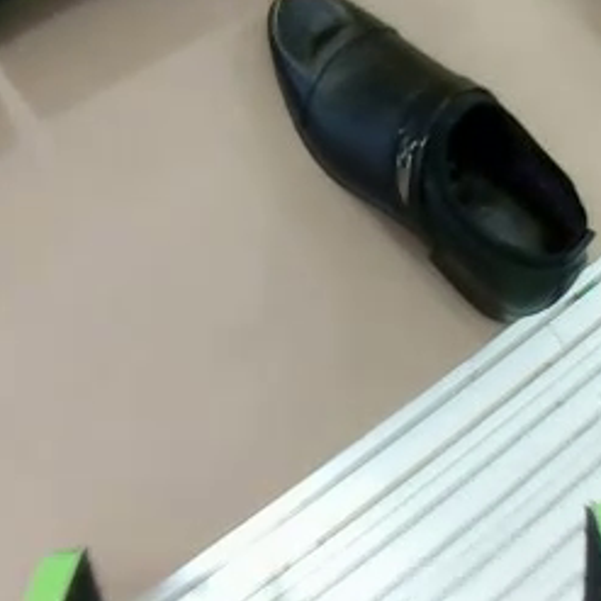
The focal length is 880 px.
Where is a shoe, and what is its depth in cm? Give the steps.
Location: (400, 127)
Opposite edges: (370, 201), (473, 85)
Apparent size = sqrt((473 - 370)**2 + (201 - 85)**2) = 155 px
Real size ~ 9.5 cm
Depth = focal length * real size / apparent size = 880 * 9.5 / 155 = 53.9 cm
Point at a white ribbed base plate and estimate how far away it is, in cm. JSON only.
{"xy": [431, 551], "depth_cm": 65.9}
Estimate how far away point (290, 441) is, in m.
0.524
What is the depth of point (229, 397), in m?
0.525
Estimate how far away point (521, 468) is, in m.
0.688
